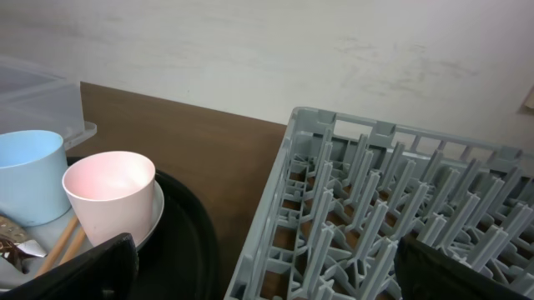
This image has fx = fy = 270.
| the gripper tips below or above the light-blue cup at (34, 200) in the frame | below |
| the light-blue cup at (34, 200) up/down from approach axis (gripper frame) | 8.7 centimetres down |
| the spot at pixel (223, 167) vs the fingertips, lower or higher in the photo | higher |
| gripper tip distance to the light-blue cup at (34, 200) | 28.9 centimetres |
